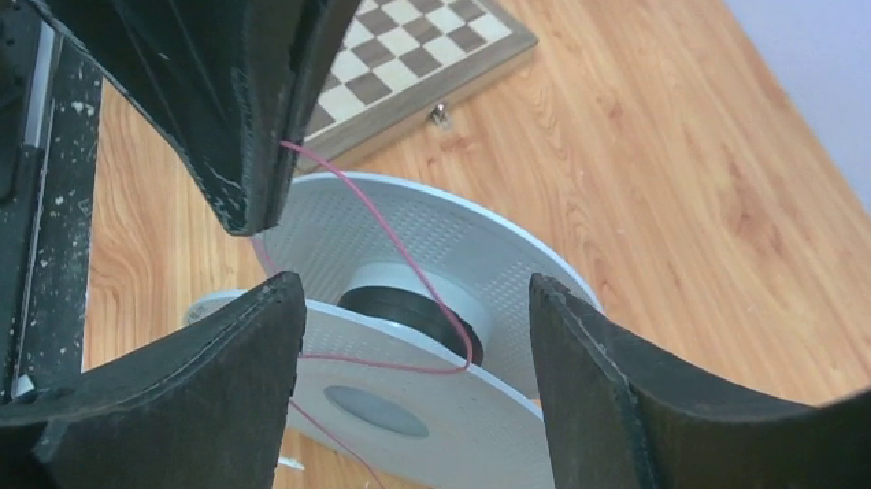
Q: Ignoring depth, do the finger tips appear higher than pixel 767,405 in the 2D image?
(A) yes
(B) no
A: (A) yes
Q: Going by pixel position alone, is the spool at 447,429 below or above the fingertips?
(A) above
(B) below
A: (B) below
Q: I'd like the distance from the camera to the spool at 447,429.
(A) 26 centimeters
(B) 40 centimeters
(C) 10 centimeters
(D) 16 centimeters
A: (A) 26 centimeters
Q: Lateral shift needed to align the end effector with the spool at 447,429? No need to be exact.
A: 1 centimeter right
